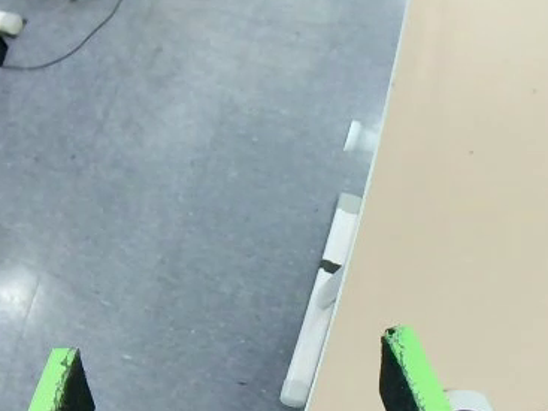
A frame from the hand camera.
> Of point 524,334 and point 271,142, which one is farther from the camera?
I think point 271,142.
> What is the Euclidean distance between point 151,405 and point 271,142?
Close to 0.75 metres.
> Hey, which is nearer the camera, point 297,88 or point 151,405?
It's point 151,405.
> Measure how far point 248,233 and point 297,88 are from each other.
Close to 0.44 metres.
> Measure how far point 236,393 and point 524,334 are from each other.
That's roughly 0.98 metres.
